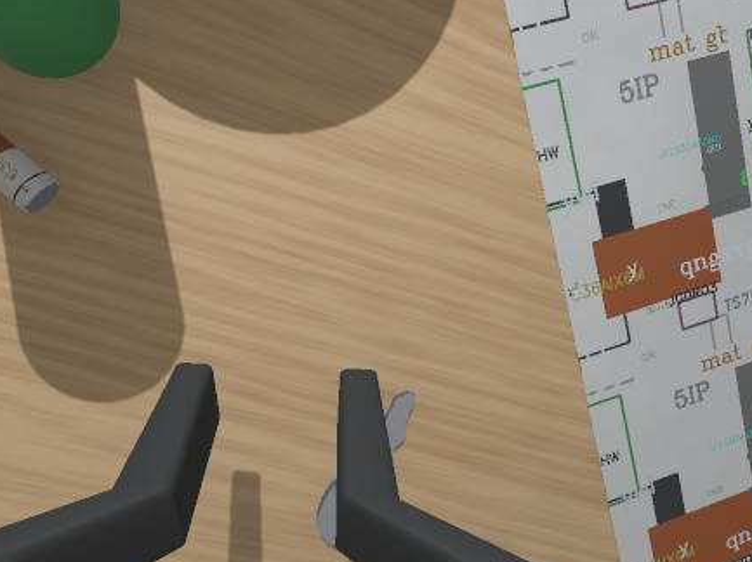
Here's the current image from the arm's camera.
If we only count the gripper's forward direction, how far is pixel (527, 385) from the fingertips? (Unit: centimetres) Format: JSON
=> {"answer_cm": 4.2}
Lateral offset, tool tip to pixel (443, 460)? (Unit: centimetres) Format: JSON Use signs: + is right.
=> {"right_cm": 4.4}
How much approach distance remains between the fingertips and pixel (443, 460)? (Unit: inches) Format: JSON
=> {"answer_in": 1.1}
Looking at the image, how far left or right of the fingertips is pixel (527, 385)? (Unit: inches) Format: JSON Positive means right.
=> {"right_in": 2.8}
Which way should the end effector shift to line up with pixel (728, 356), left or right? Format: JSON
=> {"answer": "right"}
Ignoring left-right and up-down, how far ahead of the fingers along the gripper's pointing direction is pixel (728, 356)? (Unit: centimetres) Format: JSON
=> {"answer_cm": 5.5}
